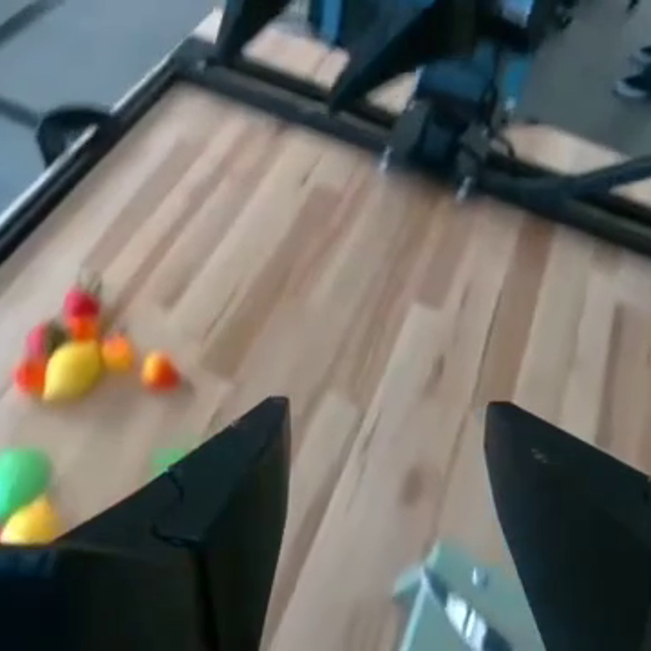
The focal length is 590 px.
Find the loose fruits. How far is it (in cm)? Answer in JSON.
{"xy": [67, 362], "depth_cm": 51.8}
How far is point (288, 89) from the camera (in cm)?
80.0
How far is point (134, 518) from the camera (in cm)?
6.3
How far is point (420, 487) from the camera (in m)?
0.539
